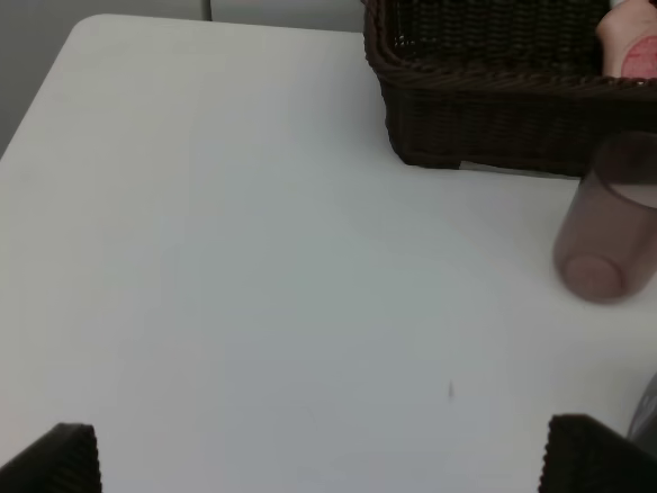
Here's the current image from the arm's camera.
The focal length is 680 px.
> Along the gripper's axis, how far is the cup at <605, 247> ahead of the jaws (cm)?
~28.8 cm.
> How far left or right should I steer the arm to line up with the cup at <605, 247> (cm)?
Right: 18.2 cm.
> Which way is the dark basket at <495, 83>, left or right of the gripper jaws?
Right.
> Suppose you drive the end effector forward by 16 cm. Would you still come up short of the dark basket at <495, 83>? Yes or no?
Yes.
